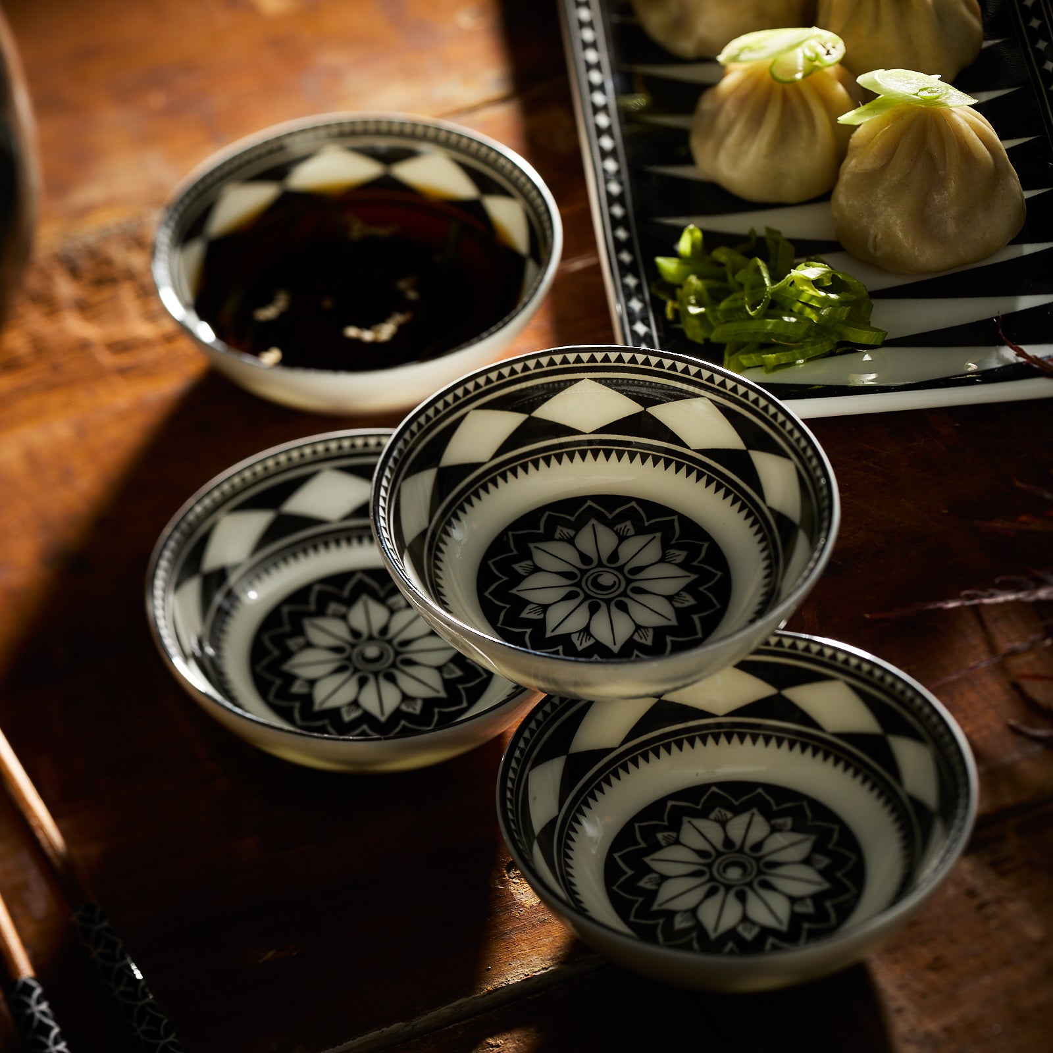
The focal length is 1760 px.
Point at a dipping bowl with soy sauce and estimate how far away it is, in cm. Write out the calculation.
Location: (358, 259)
Edges: (156, 278), (561, 237)
Span in the image = √((561 - 156)² + (278 - 237)²) = 407 px
True span ≈ 11.3 cm
Depth = focal length · true span / span in the image = 1760 · 11.3 / 407 = 48.9 cm
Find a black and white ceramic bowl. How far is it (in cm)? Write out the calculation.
Location: (742, 814)
Edges: (510, 844), (973, 784)
Span in the image = √((973 - 510)² + (844 - 784)²) = 467 px
True span ≈ 9.0 cm
Depth = focal length · true span / span in the image = 1760 · 9.0 / 467 = 33.9 cm
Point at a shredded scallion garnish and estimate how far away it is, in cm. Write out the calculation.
Location: (763, 303)
Edges: (658, 273), (886, 334)
Span in the image = √((886 - 658)² + (334 - 273)²) = 236 px
True span ≈ 5.3 cm
Depth = focal length · true span / span in the image = 1760 · 5.3 / 236 = 39.5 cm
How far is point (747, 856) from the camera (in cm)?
34.0
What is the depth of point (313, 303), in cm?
48.6
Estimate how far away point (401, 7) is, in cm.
61.4
